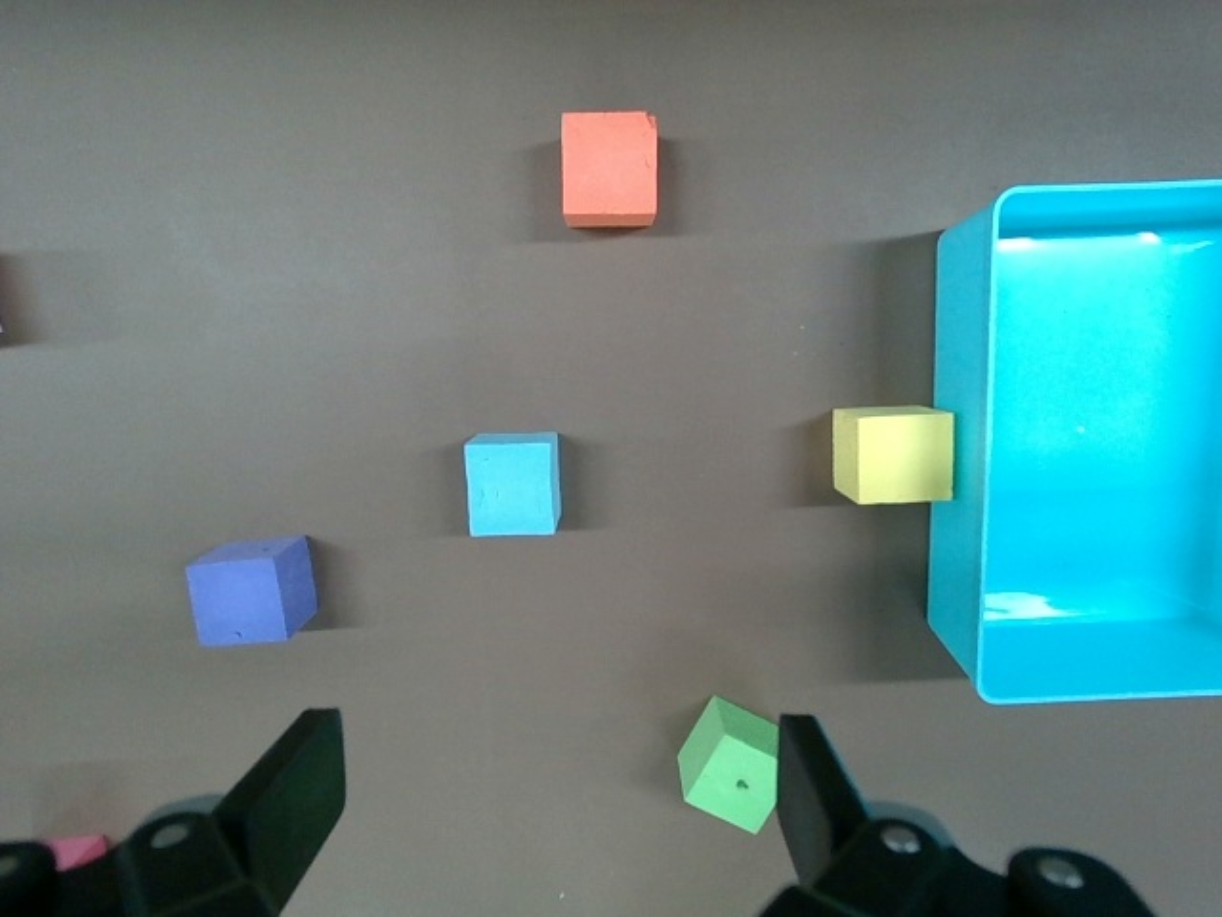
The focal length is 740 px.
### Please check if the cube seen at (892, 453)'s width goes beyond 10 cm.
No

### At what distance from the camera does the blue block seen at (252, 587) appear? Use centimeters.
50

